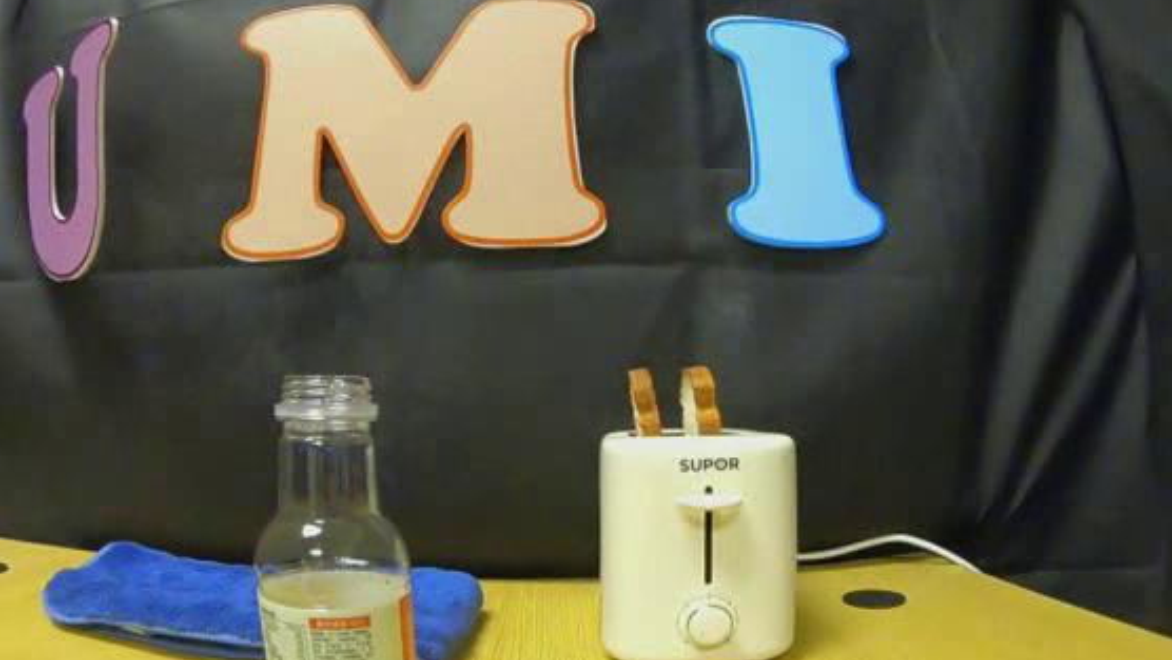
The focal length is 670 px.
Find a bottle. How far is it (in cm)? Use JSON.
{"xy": [331, 559], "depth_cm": 22.9}
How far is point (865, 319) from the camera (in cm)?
61.1
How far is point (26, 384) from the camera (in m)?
0.630
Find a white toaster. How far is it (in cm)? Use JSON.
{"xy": [698, 490], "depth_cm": 39.0}
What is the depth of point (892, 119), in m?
0.598
